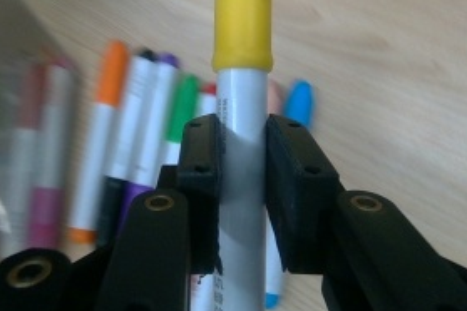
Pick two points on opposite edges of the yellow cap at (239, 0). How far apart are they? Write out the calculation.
Real size ≈ 1.4 cm
Opposite edges: (215, 0), (270, 0)
Apparent size = 270 - 215 = 55 px
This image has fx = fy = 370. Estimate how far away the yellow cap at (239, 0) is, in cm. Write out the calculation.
Distance from the camera = focal length * real size / apparent size = 370 * 1.4 / 55 = 9.4 cm
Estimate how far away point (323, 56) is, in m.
0.244
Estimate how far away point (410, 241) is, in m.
0.061
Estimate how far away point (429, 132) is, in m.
0.225
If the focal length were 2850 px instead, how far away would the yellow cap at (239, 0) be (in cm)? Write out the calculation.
Distance from the camera = focal length * real size / apparent size = 2850 * 1.4 / 55 = 72.5 cm
